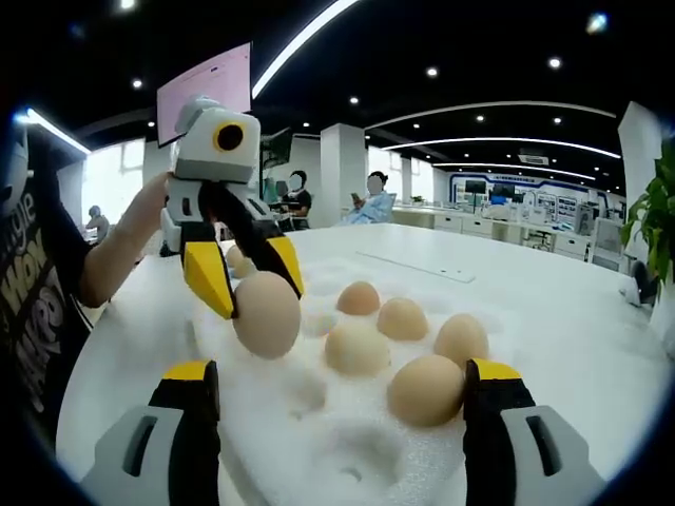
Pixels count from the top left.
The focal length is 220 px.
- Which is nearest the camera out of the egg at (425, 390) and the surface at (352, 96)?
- the egg at (425, 390)
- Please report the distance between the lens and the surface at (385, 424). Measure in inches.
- 3.3 inches
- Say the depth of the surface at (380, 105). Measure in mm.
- 3383 millimetres
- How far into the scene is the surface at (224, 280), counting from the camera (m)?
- 0.106 metres
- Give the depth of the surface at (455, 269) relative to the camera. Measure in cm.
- 41.7 centimetres
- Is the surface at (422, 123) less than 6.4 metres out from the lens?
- yes
